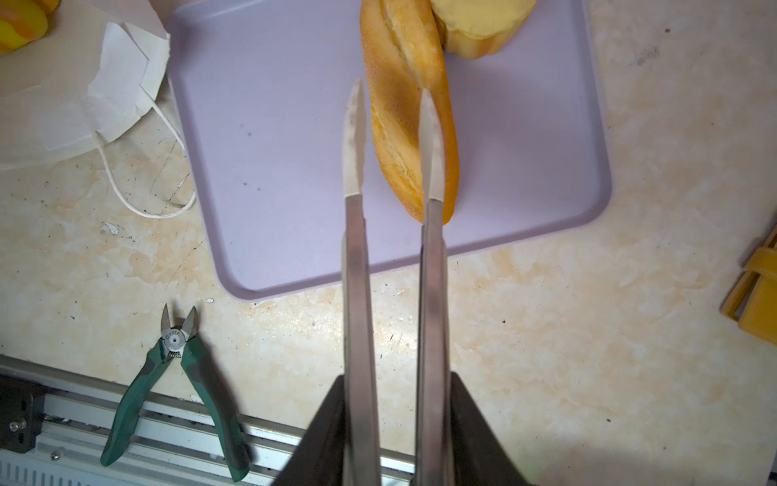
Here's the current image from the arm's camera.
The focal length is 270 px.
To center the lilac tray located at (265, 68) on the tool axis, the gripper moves 12.0 cm to the left and 10.7 cm up.
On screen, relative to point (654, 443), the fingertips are higher.
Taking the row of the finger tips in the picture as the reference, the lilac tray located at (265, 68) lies above it.
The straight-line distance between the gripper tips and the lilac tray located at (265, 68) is 29.1 cm.
